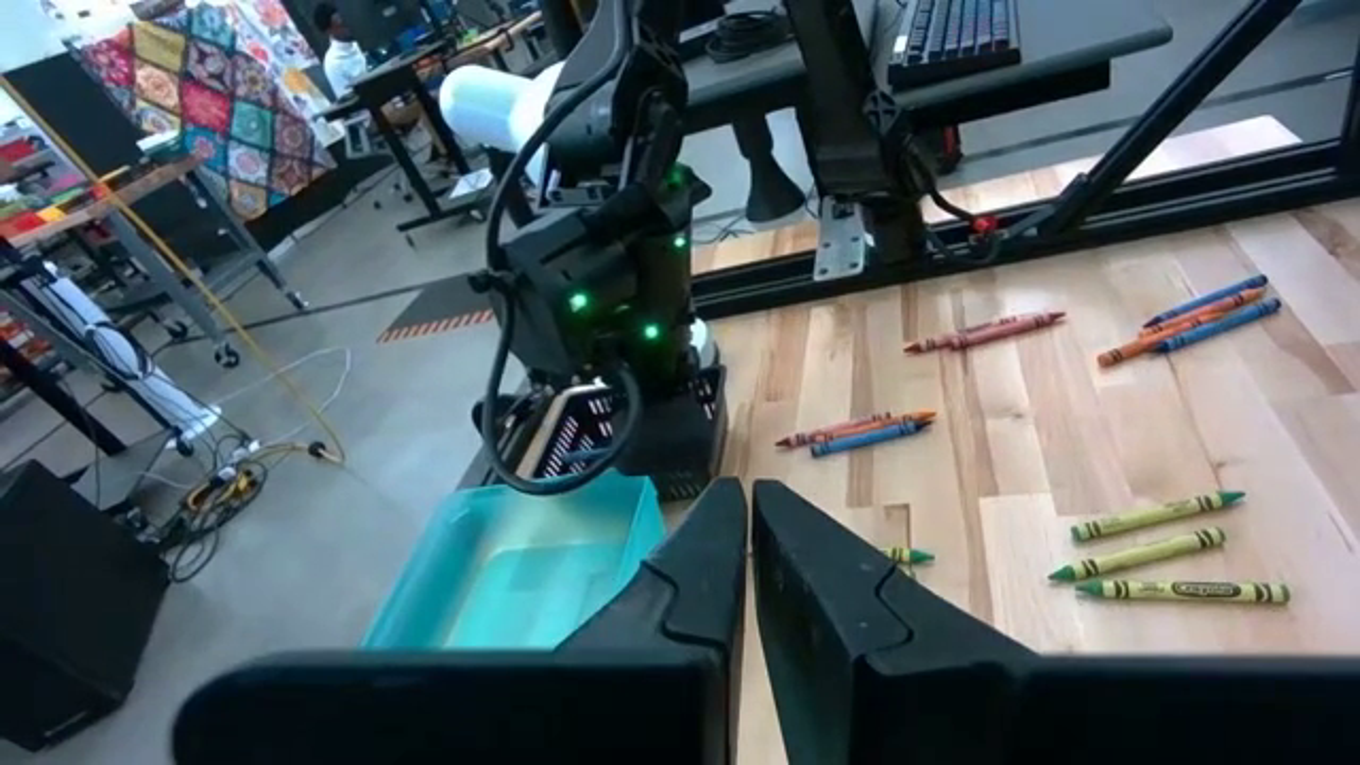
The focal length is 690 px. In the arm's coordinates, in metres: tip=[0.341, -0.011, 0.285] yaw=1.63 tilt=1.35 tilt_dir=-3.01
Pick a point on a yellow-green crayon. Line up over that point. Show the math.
Yellow-green crayon: at (1205, 538)
Going straight down, the gripper lands: below the picture
Gap right in the picture ≈ 0.195 m
Gap up in the picture ≈ 0.184 m
Picture right, in the arm's axes = (cos(yaw), sin(yaw)) = (cos(1.63), sin(1.63)) = (-0.059, 0.998)
Picture up, in the arm's axes = (-sin(yaw), cos(yaw)) = (-0.998, -0.059)
Move = gap right × picture right + gap up × picture up = 0.195 × (-0.059, 0.998) + 0.184 × (-0.998, -0.059) = (-0.195, 0.184) m
Target = tip + move = (0.341, -0.011) + (-0.195, 0.184) = (0.146, 0.173) m
Length of the move = √((-0.195)² + 0.184²) = 0.268 m
Lined up before the move (within 0.02 m)? 0.268 ≥ 0.02, so no
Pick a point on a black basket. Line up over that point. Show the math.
Black basket: at (672, 453)
Going straight down, the gripper lands: below the picture
Gap right in the picture ≈ -0.095 m
Gap up in the picture ≈ 0.308 m
Picture right, in the arm's axes = (cos(yaw), sin(yaw)) = (cos(1.63), sin(1.63)) = (-0.059, 0.998)
Picture up, in the arm's axes = (-sin(yaw), cos(yaw)) = (-0.998, -0.059)
Move = gap right × picture right + gap up × picture up = -0.095 × (-0.059, 0.998) + 0.308 × (-0.998, -0.059) = (-0.302, -0.113) m
Target = tip + move = (0.341, -0.011) + (-0.302, -0.113) = (0.039, -0.124) m
Length of the move = √((-0.302)² + (-0.113)²) = 0.322 m
Lined up before the move (within 0.02 m)? 0.322 ≥ 0.02, so no
